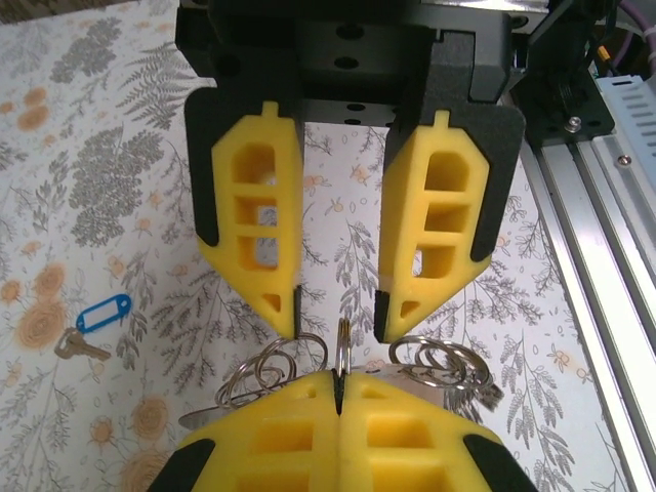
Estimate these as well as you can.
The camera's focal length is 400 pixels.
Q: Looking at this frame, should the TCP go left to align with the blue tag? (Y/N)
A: Y
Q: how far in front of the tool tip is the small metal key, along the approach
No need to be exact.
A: 19 cm
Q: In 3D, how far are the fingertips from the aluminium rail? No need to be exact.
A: 30 cm
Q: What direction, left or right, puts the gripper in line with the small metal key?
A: Left
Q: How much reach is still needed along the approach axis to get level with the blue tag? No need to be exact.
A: 21 cm
